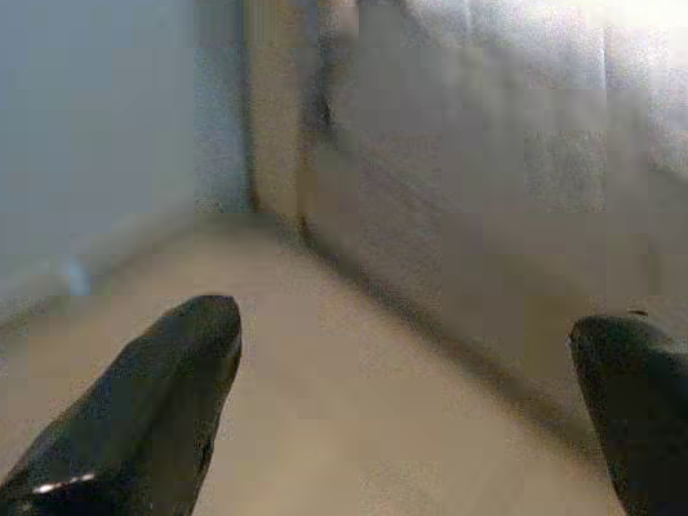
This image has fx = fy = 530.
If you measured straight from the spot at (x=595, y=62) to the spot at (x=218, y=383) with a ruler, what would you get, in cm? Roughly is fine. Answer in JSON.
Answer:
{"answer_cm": 59}
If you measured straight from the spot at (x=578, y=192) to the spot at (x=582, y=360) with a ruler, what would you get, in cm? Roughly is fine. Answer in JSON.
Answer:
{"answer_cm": 56}
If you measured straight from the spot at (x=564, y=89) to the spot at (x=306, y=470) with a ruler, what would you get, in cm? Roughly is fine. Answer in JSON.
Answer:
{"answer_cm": 63}
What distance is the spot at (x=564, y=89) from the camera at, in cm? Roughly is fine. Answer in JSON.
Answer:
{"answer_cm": 56}
